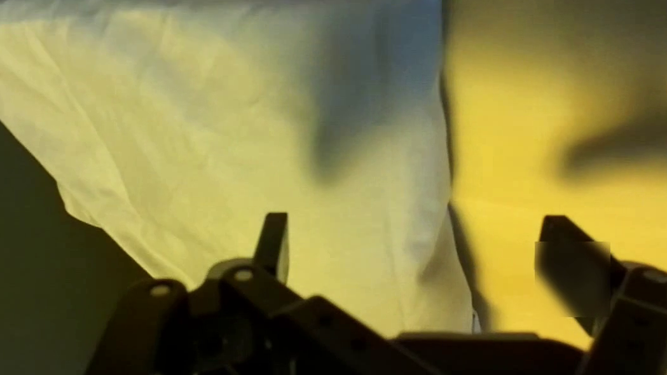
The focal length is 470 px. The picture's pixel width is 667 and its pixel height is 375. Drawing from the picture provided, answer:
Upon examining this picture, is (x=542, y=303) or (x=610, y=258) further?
(x=542, y=303)

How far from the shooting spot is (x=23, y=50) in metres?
0.244

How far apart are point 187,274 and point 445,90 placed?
0.665 feet

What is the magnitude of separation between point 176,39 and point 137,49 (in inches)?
0.98

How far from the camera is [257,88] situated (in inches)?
7.14

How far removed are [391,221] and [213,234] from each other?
0.358ft

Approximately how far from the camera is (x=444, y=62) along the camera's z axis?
0.173 m

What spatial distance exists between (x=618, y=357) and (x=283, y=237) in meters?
0.088

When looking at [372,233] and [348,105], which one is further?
[372,233]

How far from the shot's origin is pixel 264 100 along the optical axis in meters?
0.182

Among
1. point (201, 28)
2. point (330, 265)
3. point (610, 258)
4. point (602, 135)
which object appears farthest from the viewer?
point (330, 265)

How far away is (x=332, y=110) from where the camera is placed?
0.560 ft

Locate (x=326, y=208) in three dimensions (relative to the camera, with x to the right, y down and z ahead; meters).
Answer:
(-0.003, 0.009, 0.197)

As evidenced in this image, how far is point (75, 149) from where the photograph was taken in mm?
281

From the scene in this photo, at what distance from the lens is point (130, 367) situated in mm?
84

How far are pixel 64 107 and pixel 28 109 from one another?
1.62 inches

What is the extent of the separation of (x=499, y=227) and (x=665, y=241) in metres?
0.062

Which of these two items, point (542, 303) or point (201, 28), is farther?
point (542, 303)

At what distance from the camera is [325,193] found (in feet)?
0.632

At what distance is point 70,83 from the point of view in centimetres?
24.1

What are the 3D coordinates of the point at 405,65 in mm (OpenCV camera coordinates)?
(24, -41, 158)

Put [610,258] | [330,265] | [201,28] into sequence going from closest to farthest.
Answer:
[610,258]
[201,28]
[330,265]

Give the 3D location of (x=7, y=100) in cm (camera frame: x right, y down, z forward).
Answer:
(-20.4, -5.4, 28.7)
